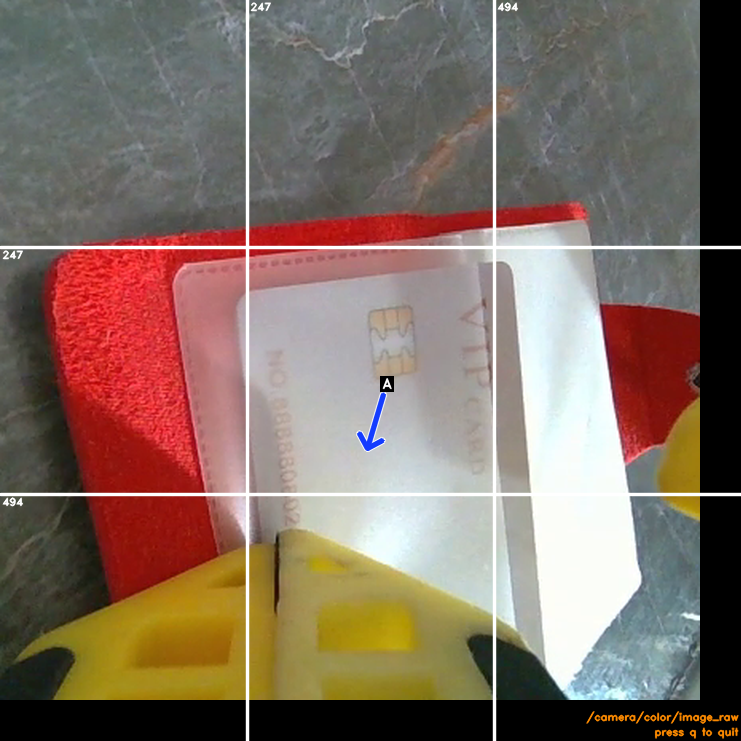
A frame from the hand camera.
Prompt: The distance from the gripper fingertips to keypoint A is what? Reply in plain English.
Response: Looks like 2.3 cm.

